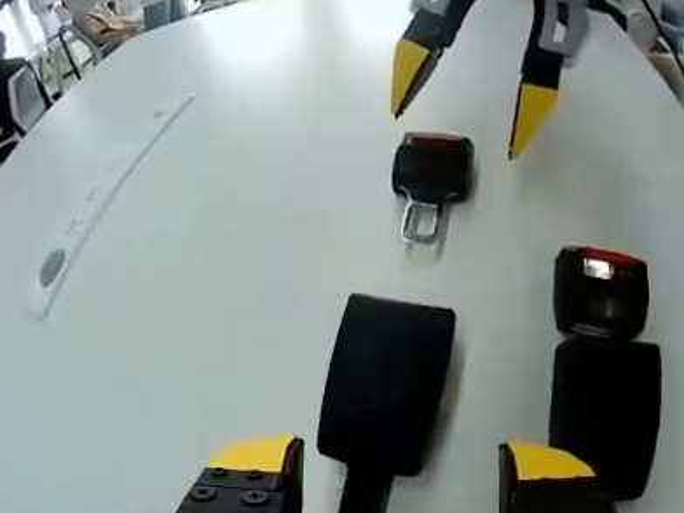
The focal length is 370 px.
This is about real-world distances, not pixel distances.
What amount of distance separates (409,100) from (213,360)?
7.55 inches

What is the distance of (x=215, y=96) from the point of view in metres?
0.366

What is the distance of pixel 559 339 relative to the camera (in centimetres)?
16.3

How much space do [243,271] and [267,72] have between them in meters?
0.265

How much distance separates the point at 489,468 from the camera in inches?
5.36

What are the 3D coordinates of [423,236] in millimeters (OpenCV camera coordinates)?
(46, -12, 209)

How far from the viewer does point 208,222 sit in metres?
0.252

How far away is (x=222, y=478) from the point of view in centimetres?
8.1

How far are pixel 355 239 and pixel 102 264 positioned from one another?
20.5 cm

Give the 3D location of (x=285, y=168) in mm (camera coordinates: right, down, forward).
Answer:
(-43, -65, 269)

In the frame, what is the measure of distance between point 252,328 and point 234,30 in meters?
0.527

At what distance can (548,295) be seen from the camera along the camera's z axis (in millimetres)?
177

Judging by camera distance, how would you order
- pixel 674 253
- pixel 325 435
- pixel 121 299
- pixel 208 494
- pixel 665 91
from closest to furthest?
pixel 208 494 < pixel 325 435 < pixel 674 253 < pixel 121 299 < pixel 665 91

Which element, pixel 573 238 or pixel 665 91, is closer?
pixel 573 238

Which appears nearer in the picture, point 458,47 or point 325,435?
point 325,435

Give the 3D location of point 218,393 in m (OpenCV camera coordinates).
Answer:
(-0.067, 0.071, 0.180)

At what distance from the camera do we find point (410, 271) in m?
0.202

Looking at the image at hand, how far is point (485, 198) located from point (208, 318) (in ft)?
0.612

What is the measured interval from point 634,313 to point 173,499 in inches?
9.92

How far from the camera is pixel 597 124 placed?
9.85 inches

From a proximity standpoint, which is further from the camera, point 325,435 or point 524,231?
point 524,231

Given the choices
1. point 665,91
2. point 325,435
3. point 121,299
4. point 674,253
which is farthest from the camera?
point 665,91

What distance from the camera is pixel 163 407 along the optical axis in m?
0.180
